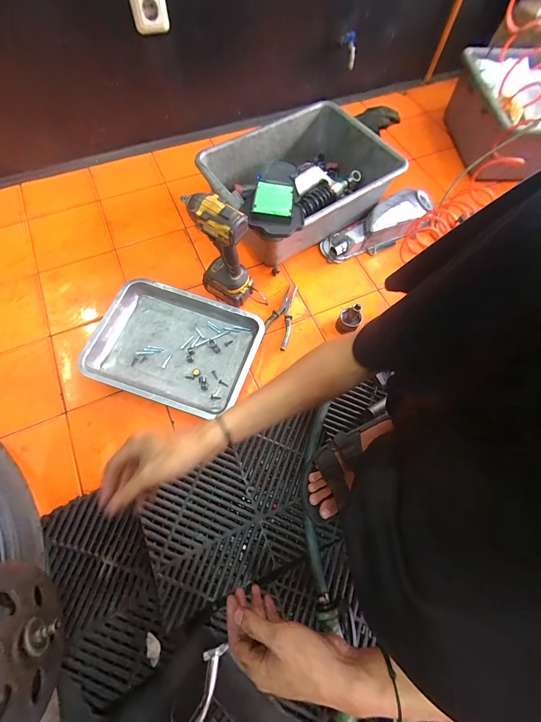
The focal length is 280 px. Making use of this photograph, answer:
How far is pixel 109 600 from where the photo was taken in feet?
1.574

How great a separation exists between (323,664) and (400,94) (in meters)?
1.466

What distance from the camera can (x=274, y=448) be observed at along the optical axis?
587mm

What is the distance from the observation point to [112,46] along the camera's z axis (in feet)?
2.566

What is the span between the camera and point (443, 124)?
36.60 inches

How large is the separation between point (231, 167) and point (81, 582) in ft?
3.168

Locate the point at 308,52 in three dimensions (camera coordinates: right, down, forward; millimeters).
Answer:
(114, -941, 842)

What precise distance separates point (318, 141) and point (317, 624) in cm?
110.5

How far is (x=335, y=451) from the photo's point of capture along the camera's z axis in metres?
0.551

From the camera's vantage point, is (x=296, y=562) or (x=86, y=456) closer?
(x=296, y=562)

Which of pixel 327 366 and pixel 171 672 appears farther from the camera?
pixel 171 672

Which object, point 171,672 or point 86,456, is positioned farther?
point 86,456

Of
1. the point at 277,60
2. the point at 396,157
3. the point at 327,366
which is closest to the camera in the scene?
the point at 327,366

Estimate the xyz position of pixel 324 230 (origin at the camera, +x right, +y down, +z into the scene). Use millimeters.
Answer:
(143, -347, 734)

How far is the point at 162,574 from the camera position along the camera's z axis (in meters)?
0.483

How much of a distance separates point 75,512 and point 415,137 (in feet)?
4.552

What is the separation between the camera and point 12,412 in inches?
22.61

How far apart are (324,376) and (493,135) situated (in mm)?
1159

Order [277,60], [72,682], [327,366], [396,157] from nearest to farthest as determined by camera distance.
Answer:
[327,366] < [72,682] < [396,157] < [277,60]

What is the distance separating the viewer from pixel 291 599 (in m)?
0.489

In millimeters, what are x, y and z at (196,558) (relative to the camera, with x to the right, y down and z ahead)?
(-135, 360, 502)

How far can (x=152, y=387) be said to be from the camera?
0.613 m

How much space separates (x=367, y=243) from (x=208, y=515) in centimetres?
75.2
